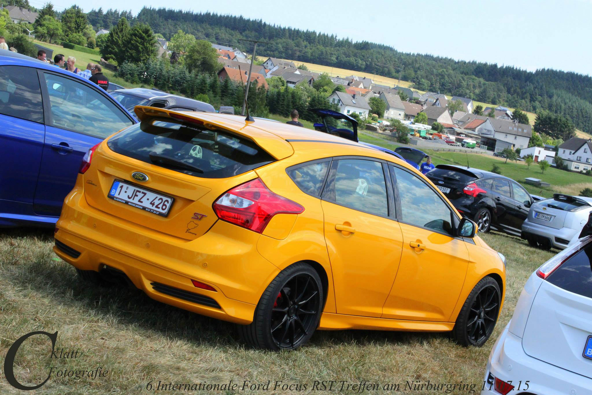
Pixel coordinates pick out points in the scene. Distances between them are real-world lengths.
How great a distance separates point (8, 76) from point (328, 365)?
12.3 feet

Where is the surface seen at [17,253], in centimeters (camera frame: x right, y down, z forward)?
(-241, 48, 470)

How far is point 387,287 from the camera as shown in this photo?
4270 millimetres

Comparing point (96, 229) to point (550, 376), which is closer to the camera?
point (550, 376)

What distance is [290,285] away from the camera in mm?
3654

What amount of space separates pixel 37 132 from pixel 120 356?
2.60 m

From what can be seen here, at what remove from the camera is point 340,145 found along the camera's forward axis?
424cm

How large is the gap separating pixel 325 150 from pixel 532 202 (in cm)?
1309

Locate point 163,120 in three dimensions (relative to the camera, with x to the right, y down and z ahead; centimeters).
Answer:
(-96, -56, 396)

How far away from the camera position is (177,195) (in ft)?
11.4

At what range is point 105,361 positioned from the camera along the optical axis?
317 cm

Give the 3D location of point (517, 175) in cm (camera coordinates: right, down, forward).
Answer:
(2698, -266, 6638)

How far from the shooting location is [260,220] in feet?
11.2

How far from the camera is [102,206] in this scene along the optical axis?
3.77 m

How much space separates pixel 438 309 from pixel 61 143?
376cm

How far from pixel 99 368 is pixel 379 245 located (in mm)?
2095

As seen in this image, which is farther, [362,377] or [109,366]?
[362,377]

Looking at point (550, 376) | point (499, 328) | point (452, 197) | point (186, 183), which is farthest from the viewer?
point (452, 197)

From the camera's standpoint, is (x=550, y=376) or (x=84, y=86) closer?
(x=550, y=376)

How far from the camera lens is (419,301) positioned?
15.0 feet

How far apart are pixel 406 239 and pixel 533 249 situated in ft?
34.9

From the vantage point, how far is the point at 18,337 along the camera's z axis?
3.20 metres

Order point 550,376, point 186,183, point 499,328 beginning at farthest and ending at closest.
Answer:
point 499,328
point 186,183
point 550,376
